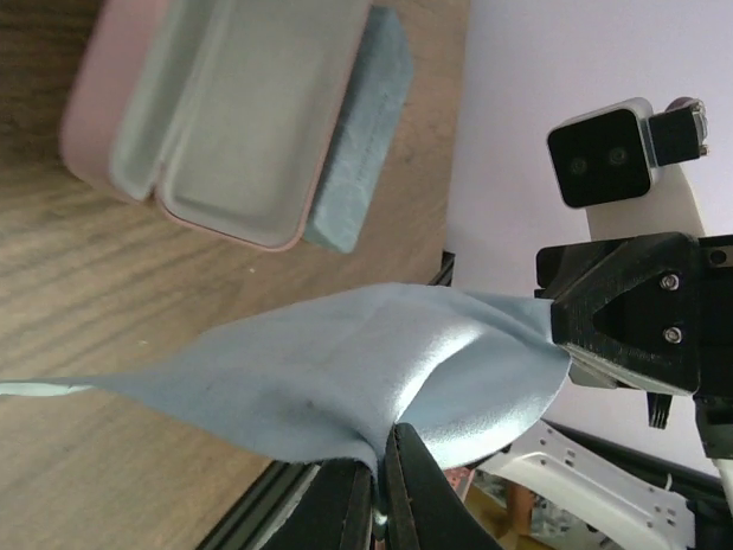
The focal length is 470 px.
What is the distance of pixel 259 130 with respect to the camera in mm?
233

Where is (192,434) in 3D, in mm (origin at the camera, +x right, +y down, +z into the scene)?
(-104, 95, 276)

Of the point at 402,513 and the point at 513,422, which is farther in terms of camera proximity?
the point at 513,422

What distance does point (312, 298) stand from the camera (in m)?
0.37

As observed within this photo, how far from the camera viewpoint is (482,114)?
2.098 feet

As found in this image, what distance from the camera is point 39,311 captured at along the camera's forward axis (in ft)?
0.59

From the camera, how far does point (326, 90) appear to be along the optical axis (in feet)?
0.79

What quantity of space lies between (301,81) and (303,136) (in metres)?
0.03

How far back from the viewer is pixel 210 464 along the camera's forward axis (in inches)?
11.75

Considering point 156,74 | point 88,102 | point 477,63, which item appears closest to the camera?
point 88,102

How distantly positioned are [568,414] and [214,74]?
0.77 m

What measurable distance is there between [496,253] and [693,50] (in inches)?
13.35

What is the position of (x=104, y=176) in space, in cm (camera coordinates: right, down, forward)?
(-8.9, -3.4, 15.9)

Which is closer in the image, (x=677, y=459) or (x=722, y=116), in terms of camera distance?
(x=722, y=116)

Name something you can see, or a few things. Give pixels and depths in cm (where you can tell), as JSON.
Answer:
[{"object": "open pink case", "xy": [218, 112], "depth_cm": 22.3}, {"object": "grey-blue case", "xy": [365, 135], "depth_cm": 31.4}, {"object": "cloth", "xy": [371, 362]}]

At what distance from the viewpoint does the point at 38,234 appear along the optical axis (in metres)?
0.17

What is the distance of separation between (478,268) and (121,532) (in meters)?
0.60

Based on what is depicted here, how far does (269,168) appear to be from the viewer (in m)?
0.23
